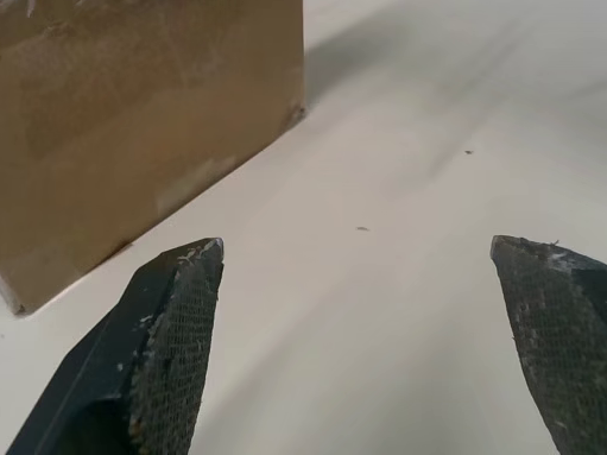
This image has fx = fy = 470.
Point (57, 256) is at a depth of 8 inches.
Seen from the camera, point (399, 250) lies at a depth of 9 inches.
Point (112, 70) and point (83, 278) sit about 4 inches from each other.
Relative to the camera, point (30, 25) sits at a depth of 6 inches.
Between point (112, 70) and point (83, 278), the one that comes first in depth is point (112, 70).
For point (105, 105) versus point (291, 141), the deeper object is point (291, 141).
